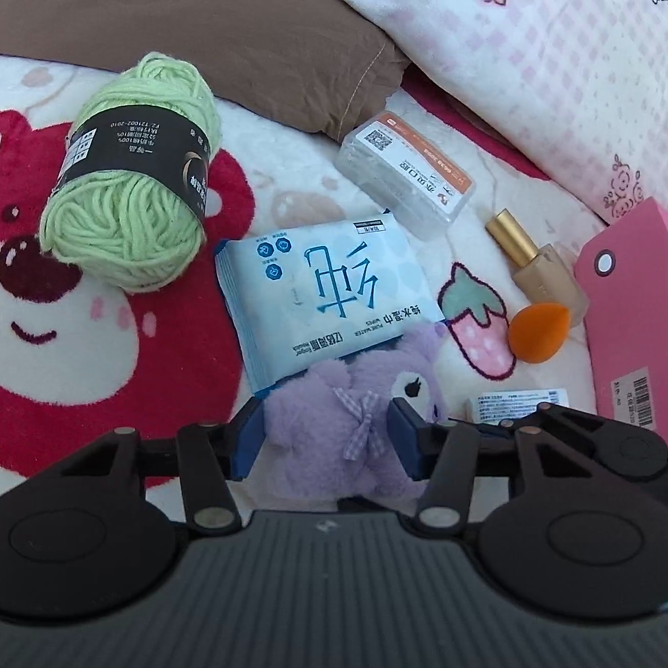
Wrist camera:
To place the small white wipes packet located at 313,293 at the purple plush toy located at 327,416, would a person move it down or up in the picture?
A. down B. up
A.
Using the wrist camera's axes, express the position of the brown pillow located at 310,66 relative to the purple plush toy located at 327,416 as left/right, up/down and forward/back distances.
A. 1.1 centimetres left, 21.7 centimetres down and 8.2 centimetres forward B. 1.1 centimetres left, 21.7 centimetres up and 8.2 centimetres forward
B.
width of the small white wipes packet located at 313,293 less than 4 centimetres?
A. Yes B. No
B.
